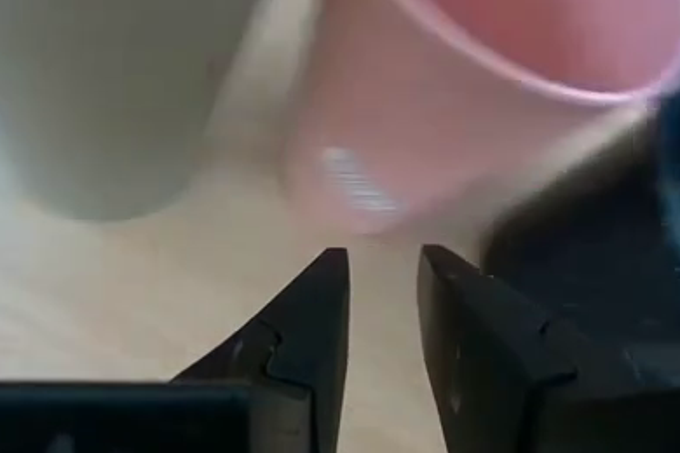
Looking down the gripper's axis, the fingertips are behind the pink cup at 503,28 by 7 cm.
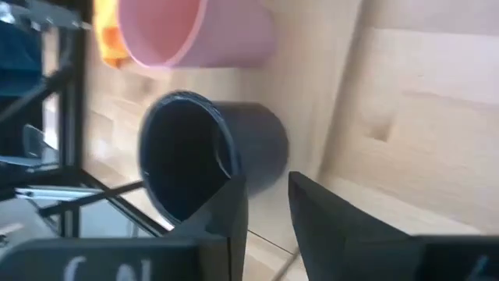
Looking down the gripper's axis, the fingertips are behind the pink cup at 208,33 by 7 cm.
